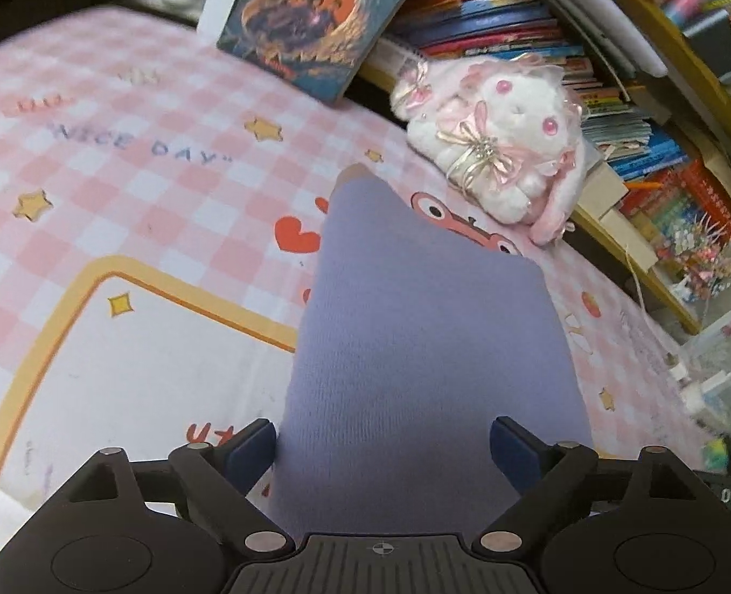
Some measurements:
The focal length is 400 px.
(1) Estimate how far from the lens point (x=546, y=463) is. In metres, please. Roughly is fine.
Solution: 0.10
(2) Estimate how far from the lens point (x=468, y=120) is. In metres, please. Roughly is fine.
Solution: 0.38
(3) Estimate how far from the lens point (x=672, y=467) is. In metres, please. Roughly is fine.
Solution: 0.07
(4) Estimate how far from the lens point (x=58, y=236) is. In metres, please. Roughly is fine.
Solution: 0.18
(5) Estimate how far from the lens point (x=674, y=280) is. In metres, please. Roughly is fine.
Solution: 0.58
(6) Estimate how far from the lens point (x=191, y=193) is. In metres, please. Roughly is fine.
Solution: 0.24
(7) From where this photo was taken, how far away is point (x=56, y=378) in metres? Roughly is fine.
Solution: 0.14
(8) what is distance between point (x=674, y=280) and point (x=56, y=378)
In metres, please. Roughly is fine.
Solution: 0.83
